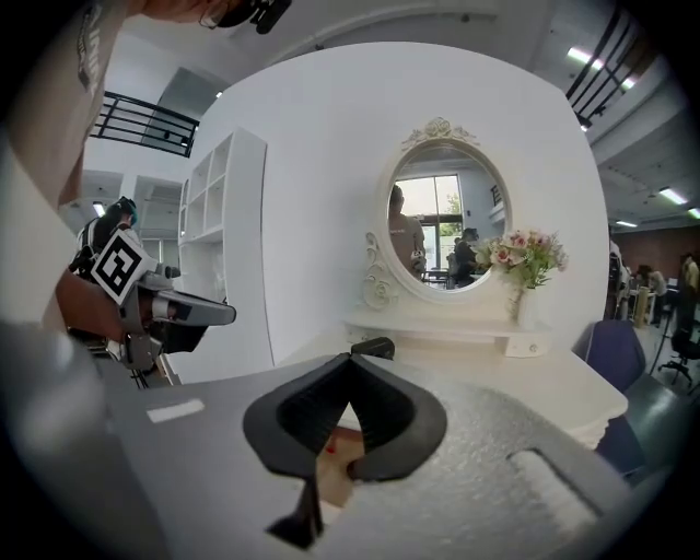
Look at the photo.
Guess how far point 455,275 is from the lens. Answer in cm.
57.0 cm

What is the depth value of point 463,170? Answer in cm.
50.7 cm

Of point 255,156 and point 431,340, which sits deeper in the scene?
Point 255,156

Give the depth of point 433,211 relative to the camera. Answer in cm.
57.3 cm

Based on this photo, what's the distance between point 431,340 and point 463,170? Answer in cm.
66.4 cm

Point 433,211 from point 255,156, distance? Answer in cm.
105.3 cm

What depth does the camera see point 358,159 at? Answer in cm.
64.8 cm

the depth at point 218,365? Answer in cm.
65.0 cm

